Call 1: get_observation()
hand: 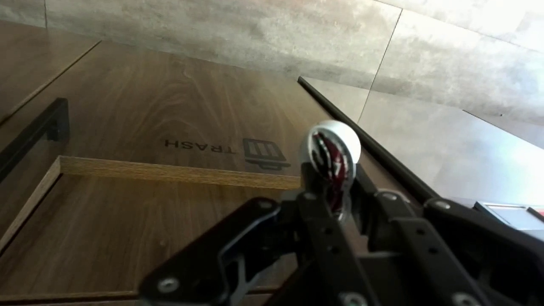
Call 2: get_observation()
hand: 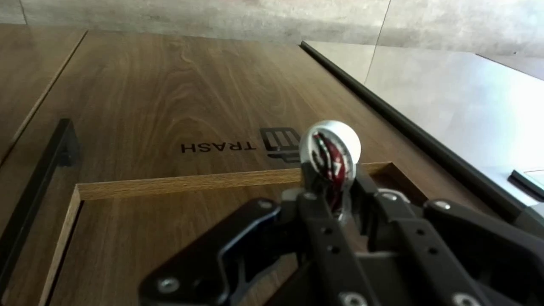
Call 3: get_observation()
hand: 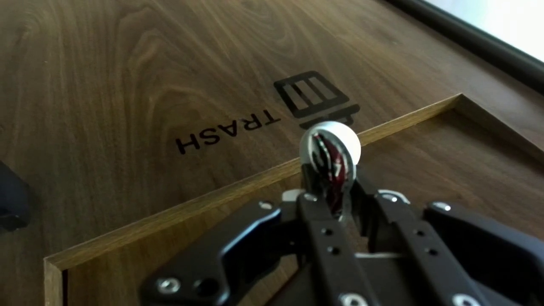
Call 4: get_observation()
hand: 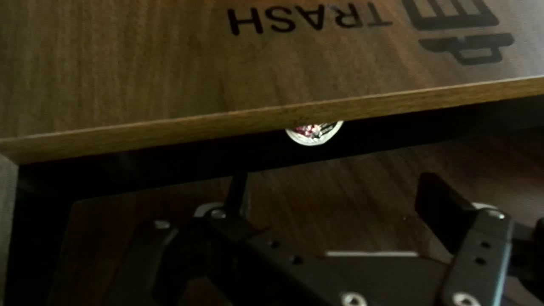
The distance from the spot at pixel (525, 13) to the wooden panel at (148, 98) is twenty-one centimetres.
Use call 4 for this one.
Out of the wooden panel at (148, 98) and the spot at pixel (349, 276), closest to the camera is the spot at pixel (349, 276).
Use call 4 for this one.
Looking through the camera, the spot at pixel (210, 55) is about thirteen centimetres away.
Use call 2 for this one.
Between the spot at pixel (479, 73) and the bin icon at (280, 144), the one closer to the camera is the bin icon at (280, 144).
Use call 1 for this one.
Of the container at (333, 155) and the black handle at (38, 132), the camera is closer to the container.
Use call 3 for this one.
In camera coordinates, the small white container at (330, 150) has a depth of fifteen centimetres.
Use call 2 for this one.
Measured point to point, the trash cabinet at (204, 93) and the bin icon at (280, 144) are sixteen centimetres apart.
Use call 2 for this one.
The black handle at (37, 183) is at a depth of twenty-two centimetres.
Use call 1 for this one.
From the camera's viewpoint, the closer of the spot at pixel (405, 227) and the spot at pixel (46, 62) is the spot at pixel (405, 227).
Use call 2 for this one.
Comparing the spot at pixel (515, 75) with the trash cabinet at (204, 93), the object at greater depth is the spot at pixel (515, 75).
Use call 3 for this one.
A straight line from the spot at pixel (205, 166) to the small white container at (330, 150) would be eleven centimetres long.
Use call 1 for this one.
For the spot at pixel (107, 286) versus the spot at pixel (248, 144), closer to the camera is the spot at pixel (107, 286).
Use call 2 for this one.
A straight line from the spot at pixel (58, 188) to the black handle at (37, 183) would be five centimetres long.
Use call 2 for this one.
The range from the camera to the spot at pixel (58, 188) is twenty-seven centimetres.
